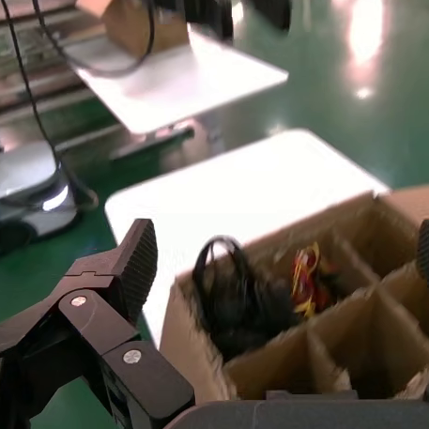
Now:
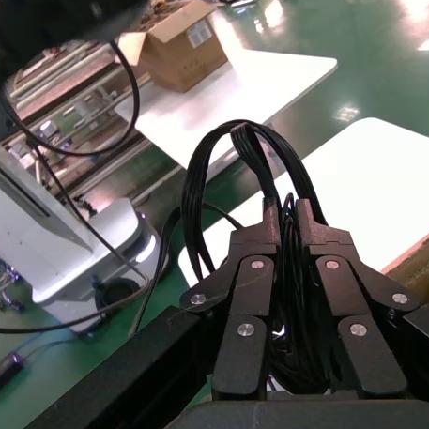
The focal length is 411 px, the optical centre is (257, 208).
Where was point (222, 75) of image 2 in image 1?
[181, 55]
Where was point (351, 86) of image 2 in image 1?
[291, 104]
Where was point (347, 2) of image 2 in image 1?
[305, 30]
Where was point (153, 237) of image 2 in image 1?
[66, 188]
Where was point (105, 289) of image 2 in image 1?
[0, 227]
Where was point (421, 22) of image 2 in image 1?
[362, 70]
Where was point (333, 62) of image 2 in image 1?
[285, 75]
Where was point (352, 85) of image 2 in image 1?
[292, 103]
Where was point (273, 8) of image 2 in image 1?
[237, 11]
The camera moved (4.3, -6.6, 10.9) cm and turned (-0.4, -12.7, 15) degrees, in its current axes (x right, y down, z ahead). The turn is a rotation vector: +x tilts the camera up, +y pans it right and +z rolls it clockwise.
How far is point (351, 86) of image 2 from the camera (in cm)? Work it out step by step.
In image 1: (291, 104)
Lens distortion: small
Corrected for the turn = (291, 104) rotated by (0.4, 12.7, -15) degrees = (355, 79)
Disparity in y = 79 - 86 = -7 px, too small to triangulate
Estimated depth ~ 256.6 cm
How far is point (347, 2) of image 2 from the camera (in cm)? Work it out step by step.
In image 1: (305, 30)
Lens distortion: small
Corrected for the turn = (305, 30) rotated by (0.4, 12.7, -15) degrees = (349, 1)
Disparity in x = 349 - 347 = 2 px, too small to triangulate
Estimated depth ~ 363.1 cm
